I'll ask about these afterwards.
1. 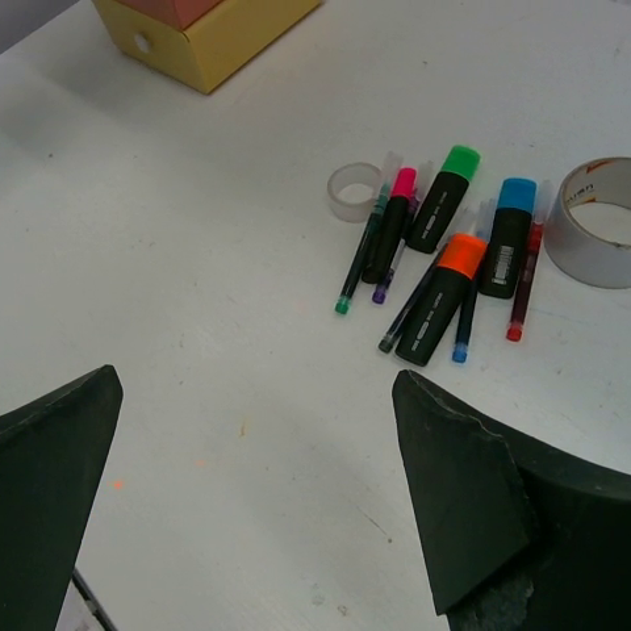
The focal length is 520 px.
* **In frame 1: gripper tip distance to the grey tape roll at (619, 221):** 369mm.
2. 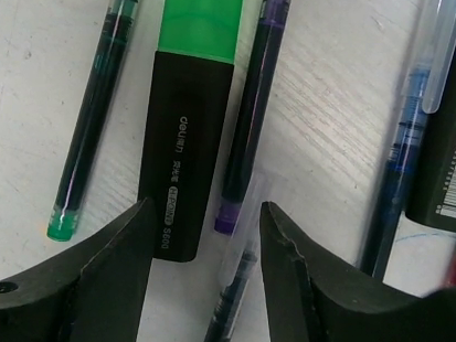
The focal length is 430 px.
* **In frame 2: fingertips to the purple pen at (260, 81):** 49mm.
